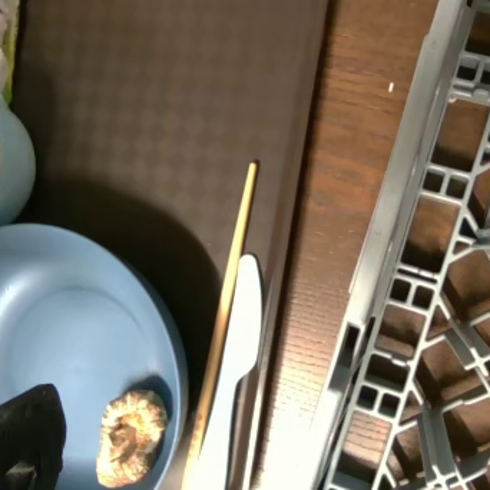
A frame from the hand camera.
need to line the fingers up with the blue plate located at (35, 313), which way, left or right?
(A) left
(B) right
A
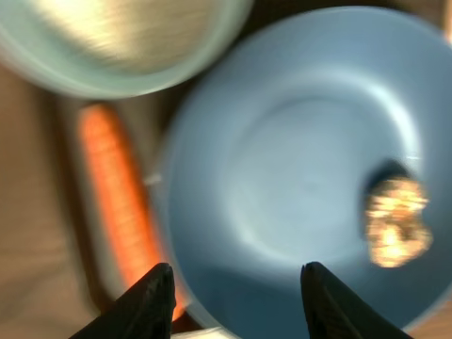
need to line the fingers up with the blue plate located at (344, 95), which way, left or right?
(A) left
(B) right
B
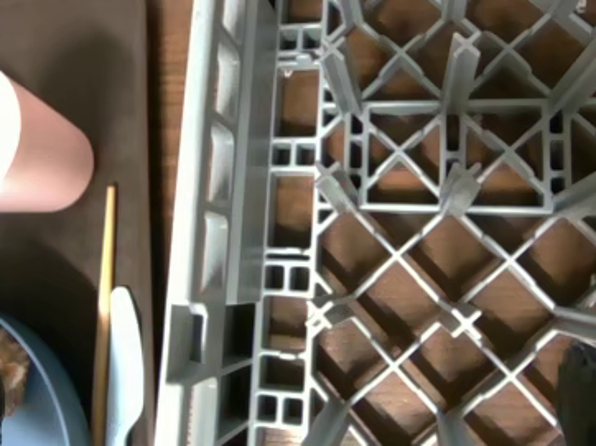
need to line the fingers up with the pink cup, which way, left or right?
(A) right
(B) left
B
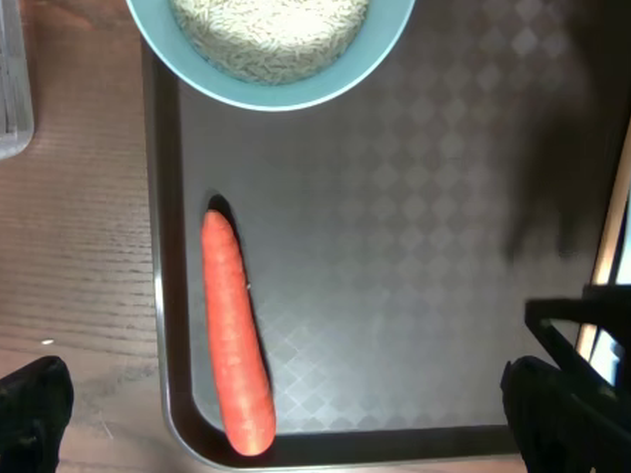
need to line the fingers up with the orange carrot, which way, left or right?
(A) right
(B) left
B
